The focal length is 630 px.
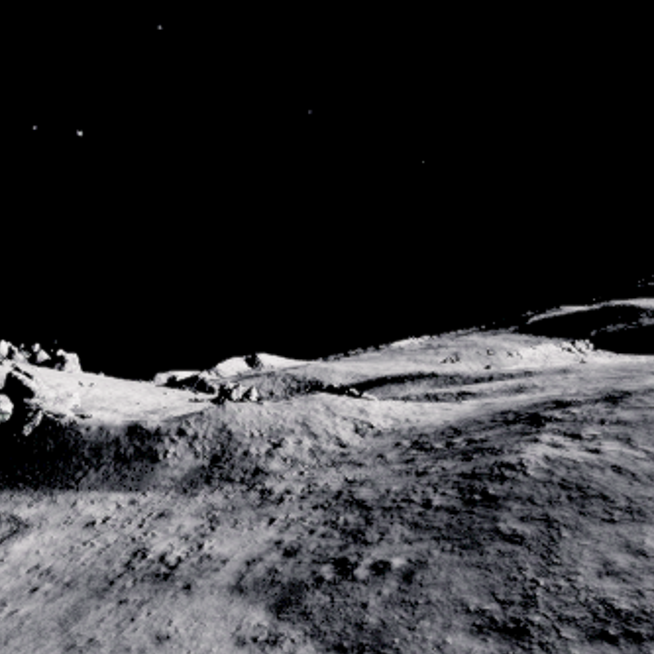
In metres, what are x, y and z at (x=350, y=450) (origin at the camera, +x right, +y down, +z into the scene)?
(1.30, 5.68, 28.74)

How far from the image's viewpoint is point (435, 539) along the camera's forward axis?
531 inches

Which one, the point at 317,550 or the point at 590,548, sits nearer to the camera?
the point at 590,548

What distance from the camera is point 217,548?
17.6 m

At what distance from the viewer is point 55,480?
3135 centimetres

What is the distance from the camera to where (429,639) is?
372 inches

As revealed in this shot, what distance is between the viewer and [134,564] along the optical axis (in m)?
18.2

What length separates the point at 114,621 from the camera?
45.3 feet

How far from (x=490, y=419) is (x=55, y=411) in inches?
975

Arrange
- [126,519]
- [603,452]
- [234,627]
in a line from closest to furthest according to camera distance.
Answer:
[234,627] < [603,452] < [126,519]

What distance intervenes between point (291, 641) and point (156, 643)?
2.69m

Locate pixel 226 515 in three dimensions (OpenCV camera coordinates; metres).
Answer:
(-3.01, 6.21, 21.61)

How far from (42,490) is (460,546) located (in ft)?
77.3

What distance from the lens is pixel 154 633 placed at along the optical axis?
12446 millimetres

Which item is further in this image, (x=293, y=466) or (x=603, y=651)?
(x=293, y=466)

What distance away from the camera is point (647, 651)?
761cm

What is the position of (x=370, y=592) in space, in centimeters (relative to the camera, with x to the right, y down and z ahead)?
(89, 492, 1172)

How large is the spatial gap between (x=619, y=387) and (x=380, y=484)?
487 inches

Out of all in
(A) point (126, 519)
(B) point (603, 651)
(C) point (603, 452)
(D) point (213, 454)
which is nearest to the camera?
(B) point (603, 651)

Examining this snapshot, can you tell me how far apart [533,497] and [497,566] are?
3.34 m

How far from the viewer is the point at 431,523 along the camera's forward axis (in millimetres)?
14591

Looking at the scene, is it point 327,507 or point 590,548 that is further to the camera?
point 327,507

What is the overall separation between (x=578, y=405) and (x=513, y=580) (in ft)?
46.5
